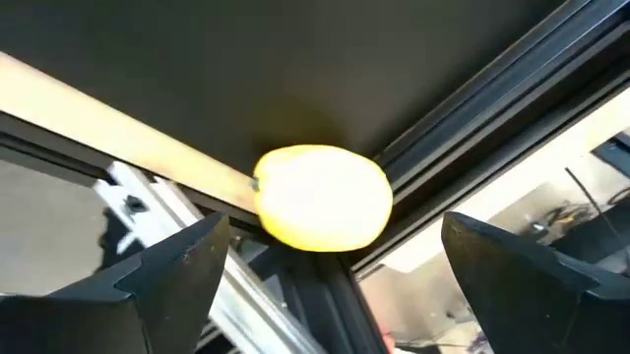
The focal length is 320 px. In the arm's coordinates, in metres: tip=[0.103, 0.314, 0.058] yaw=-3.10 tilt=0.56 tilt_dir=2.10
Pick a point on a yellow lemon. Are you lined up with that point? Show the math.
Yellow lemon: at (322, 200)
Where the gripper would land: (298, 118)
Error right in the picture ≈ 0.001 m
Error up in the picture ≈ -0.020 m
Picture right, in the arm's axes = (cos(yaw), sin(yaw)) = (cos(-3.10), sin(-3.10)) = (-0.999, -0.042)
Picture up, in the arm's axes = (-sin(yaw), cos(yaw)) = (0.042, -0.999)
Move = error right × picture right + error up × picture up = 0.001 × (-0.999, -0.042) + (-0.020) × (0.042, -0.999) = (-0.002, 0.020) m
Target = tip + move = (0.103, 0.314) + (-0.002, 0.020) = (0.101, 0.334) m
Length of the move = √((-0.002)² + 0.020²) = 0.02010 m
Lined up (within 0.02 m)? 0.02010 ≥ 0.02, so no
